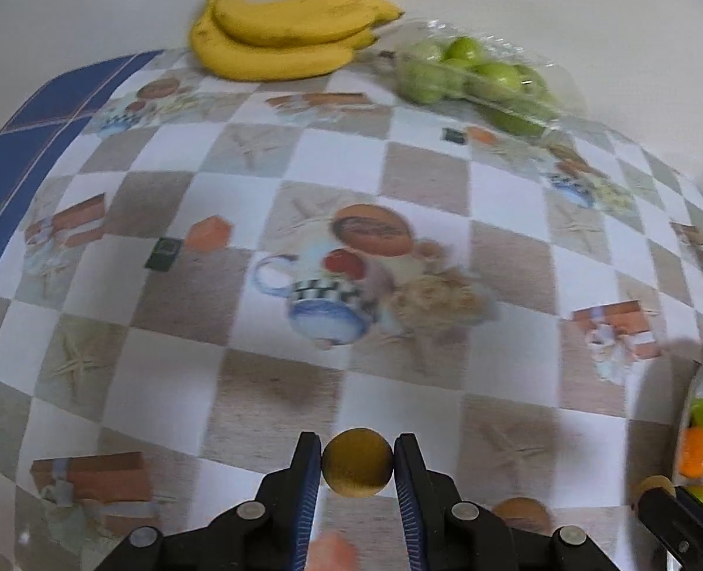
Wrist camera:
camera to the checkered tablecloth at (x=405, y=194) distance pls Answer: ~24.5 cm
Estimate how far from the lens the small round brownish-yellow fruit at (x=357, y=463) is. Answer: ~10.4 cm
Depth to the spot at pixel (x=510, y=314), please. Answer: ~20.9 cm
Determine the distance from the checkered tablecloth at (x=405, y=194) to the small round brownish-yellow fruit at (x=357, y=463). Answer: ~18.9 cm
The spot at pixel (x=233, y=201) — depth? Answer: ~23.1 cm
